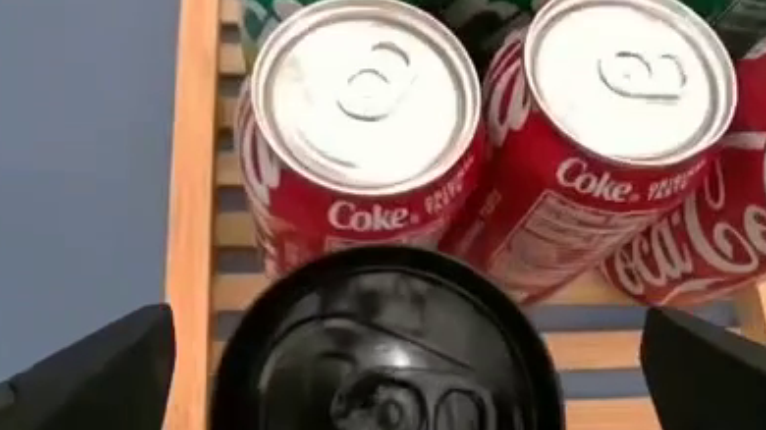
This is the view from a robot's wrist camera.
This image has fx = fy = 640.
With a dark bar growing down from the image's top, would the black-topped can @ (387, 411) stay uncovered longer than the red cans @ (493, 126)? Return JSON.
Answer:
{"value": "yes"}
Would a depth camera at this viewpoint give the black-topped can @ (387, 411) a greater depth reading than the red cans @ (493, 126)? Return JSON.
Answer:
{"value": "no"}
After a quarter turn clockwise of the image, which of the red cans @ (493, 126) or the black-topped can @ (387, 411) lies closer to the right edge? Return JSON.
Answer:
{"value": "the red cans"}
